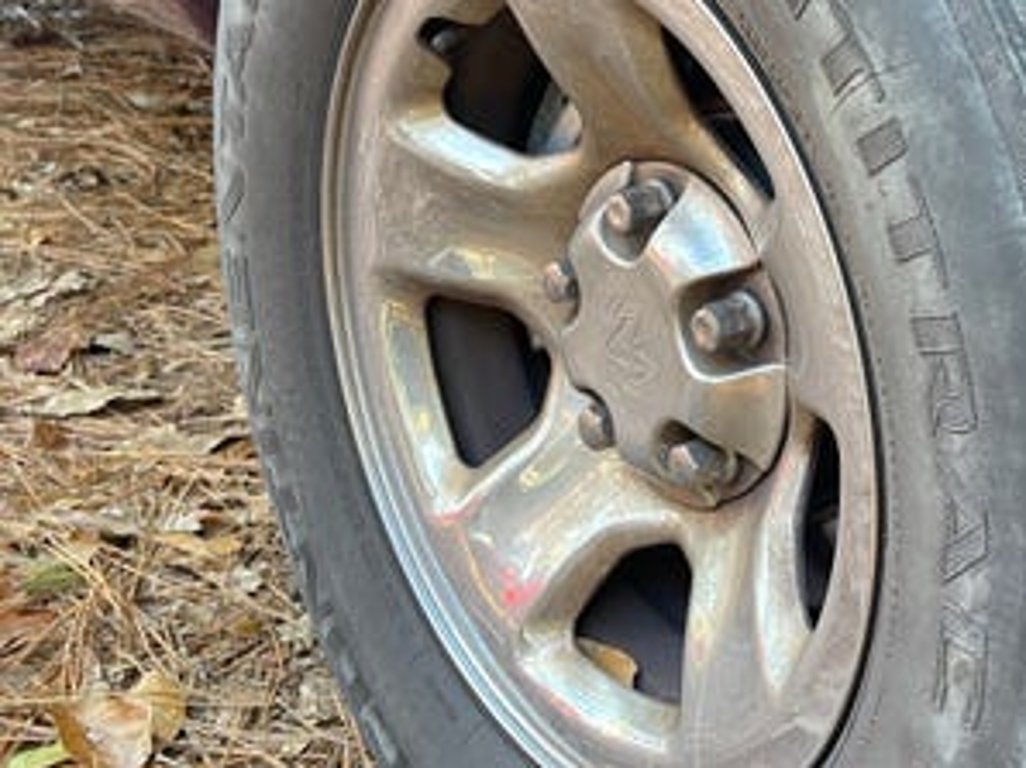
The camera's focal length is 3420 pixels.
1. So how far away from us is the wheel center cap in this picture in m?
1.71
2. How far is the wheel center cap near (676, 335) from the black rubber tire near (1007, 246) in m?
0.29
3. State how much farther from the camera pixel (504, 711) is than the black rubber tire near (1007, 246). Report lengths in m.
0.36
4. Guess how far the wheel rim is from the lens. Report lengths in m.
1.78
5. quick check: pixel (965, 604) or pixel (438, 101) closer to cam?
pixel (965, 604)
